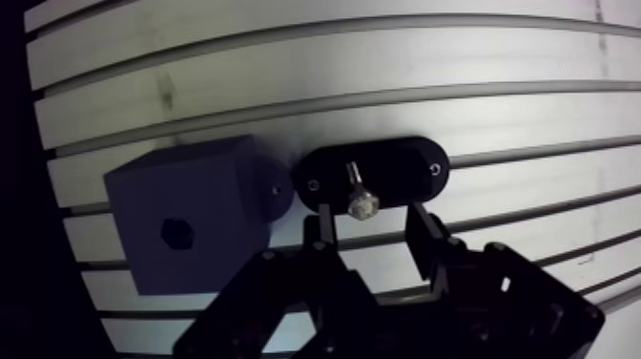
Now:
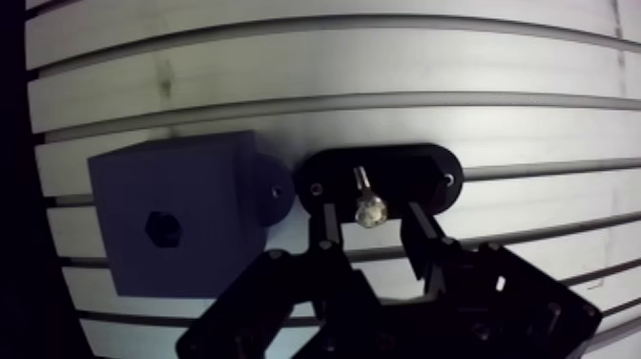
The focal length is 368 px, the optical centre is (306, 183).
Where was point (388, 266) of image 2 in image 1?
[385, 251]
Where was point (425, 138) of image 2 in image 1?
[412, 132]
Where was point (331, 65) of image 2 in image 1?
[320, 69]
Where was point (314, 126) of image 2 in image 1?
[308, 127]
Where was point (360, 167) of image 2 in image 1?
[352, 163]
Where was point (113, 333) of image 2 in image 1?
[133, 329]
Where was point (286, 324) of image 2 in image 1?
[294, 309]
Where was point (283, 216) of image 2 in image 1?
[284, 211]
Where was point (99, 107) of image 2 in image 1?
[106, 121]
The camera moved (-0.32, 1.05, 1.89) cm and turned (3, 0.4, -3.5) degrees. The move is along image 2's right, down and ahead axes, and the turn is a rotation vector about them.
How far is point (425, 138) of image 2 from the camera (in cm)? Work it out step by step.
Match in image 1: (412, 132)
Lens distortion: small
Corrected for the turn = (412, 132) rotated by (-3, -0.4, 3.5) degrees = (411, 158)
Parallax in y = 158 - 138 = 20 px
Pixels from centre = 158 - 183 = -25 px
Depth = (focal length · move down - pixels from centre · move ahead) / parallax = (368 · 1.05 - (-25) · 1.89) / 20 = (386.4 - (-47.25)) / 20 = 433.65 / 20 = 21.7 cm
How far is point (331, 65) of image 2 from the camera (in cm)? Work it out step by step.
Match in image 1: (320, 69)
Lens distortion: small
Corrected for the turn = (320, 69) rotated by (-3, -0.4, 3.5) degrees = (323, 91)
Parallax in y = 91 - 65 = 26 px
Pixels from centre = 91 - 183 = -92 px
Depth = (focal length · move down - pixels from centre · move ahead) / parallax = (368 · 1.05 - (-92) · 1.89) / 26 = (386.4 - (-173.88)) / 26 = 560.28 / 26 = 21.5 cm
